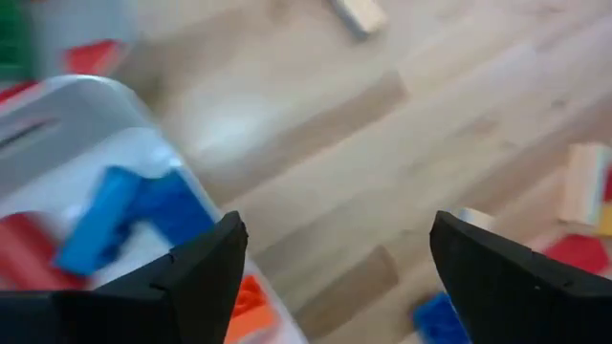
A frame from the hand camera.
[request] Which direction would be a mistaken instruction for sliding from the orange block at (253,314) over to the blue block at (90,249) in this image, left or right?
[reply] right
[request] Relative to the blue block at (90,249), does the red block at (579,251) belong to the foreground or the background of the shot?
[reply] the background
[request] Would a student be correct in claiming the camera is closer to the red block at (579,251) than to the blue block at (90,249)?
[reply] no
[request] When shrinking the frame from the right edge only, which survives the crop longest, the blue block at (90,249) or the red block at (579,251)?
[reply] the blue block
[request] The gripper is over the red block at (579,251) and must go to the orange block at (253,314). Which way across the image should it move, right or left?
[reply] left
